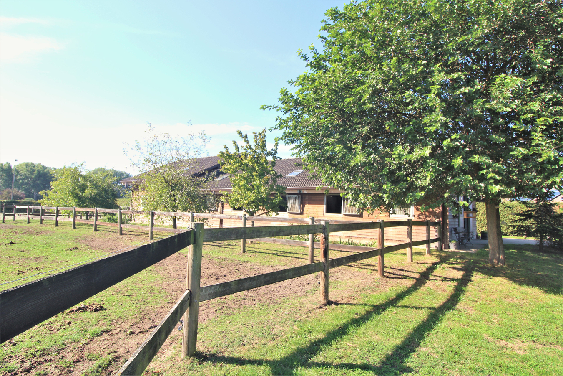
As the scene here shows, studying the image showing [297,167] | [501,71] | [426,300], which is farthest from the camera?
[297,167]

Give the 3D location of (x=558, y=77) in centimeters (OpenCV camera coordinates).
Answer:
(629, -251, 677)

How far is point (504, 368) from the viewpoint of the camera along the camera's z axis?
3.27 m

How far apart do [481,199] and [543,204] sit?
7750 millimetres

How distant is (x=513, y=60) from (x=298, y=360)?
872 cm

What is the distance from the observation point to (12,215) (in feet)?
76.6

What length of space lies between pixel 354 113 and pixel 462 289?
5.07m

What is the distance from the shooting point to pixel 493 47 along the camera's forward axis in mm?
6621

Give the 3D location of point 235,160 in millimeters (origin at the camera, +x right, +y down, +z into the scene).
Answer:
(-2326, -1400, 15062)

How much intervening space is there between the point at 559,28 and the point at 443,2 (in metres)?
2.46

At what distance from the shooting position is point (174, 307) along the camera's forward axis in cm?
274

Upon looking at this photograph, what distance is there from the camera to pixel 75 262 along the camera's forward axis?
7.51m

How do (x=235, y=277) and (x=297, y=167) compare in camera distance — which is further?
(x=297, y=167)

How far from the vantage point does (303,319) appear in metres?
4.37

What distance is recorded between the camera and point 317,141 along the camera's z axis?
9.41 meters

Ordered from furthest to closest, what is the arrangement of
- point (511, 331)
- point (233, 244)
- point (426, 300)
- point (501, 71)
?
point (233, 244)
point (501, 71)
point (426, 300)
point (511, 331)

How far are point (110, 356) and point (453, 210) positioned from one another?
24.8 feet

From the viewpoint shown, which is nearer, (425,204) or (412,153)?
(412,153)

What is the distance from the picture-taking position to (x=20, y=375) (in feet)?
9.28

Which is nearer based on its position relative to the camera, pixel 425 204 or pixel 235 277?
pixel 235 277

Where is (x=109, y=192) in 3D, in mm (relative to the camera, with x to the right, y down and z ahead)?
(-14183, 361, 24609)

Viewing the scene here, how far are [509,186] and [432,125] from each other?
7.48 feet

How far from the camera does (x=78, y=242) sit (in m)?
11.6
